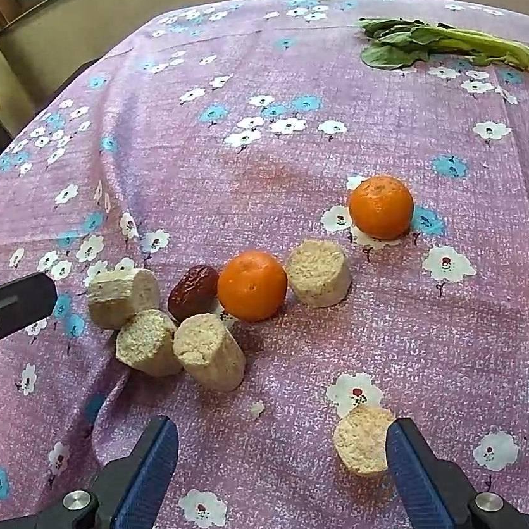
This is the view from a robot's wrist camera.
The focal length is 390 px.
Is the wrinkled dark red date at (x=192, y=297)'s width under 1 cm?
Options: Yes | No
No
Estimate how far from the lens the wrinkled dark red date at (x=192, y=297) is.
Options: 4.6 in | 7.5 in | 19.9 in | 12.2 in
7.5 in
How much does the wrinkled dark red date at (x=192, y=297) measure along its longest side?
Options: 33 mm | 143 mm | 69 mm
33 mm
